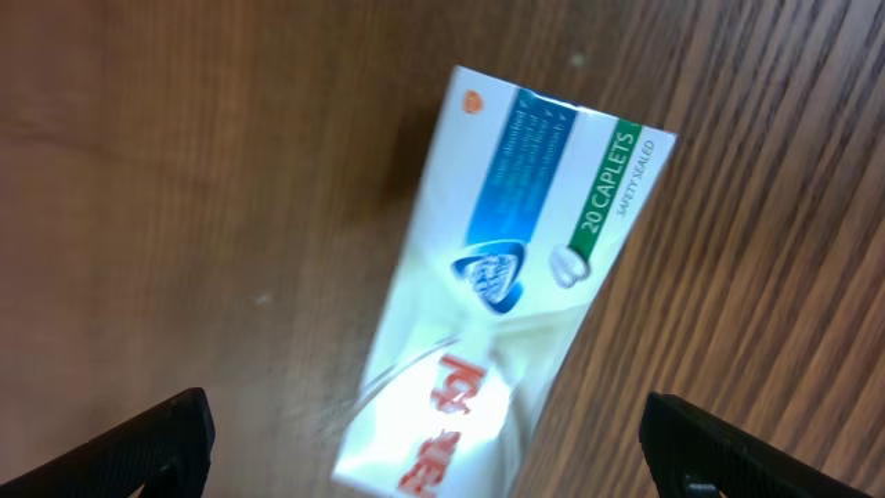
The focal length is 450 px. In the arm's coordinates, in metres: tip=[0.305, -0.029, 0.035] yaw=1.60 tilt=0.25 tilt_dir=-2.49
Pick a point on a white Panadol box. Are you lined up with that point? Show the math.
White Panadol box: pixel (542, 170)
Where the gripper would land: (450, 366)
Offset right in the image ≈ 0.020 m
Offset up in the image ≈ 0.049 m
Image right, in the arm's axes = (cos(yaw), sin(yaw)) = (cos(1.60), sin(1.60)) = (-0.029, 1.000)
Image up, in the arm's axes = (-sin(yaw), cos(yaw)) = (-1.000, -0.029)
Move = offset right × image right + offset up × image up = 0.020 × (-0.029, 1.000) + 0.049 × (-1.000, -0.029) = (-0.050, 0.019) m
Goal = tip + move = (0.305, -0.029) + (-0.050, 0.019) = (0.255, -0.010) m
Length of the move = √((-0.050)² + 0.019²) = 0.053 m
Lined up (within 0.02 m)? 0.053 ≥ 0.02, so no
